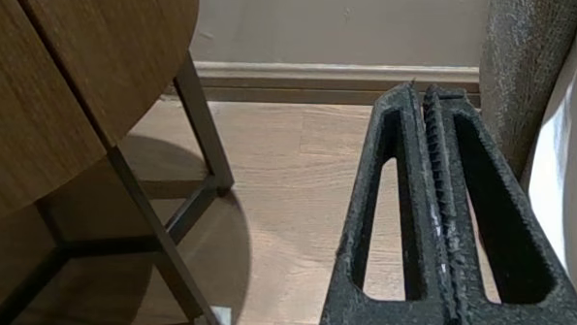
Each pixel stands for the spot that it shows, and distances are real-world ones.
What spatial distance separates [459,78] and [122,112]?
0.742 m

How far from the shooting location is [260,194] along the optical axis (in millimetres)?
1046

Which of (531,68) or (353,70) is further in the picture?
(353,70)

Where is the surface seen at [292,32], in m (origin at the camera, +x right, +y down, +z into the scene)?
(0.009, -0.215, 1.025)

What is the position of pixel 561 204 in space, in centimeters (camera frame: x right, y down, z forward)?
(22.6, 3.5, 49.3)

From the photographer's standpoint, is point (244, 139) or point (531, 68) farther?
point (244, 139)

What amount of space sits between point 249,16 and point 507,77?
46.9 centimetres

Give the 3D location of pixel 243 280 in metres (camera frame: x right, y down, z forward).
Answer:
(-0.063, 0.174, 0.946)

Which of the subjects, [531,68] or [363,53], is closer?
[531,68]

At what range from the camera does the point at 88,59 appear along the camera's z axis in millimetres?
402

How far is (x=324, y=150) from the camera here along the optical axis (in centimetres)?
109.3

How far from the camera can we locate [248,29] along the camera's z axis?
1.025 m

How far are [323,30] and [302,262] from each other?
1.224 feet

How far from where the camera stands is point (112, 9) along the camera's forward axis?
1.316 feet

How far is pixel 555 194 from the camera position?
1.691 feet

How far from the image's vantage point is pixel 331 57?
106.9 cm

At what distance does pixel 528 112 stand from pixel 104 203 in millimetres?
645

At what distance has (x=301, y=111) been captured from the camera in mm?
1162

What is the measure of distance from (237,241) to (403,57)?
0.414 m

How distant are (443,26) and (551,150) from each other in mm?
474

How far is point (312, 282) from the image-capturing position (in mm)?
927
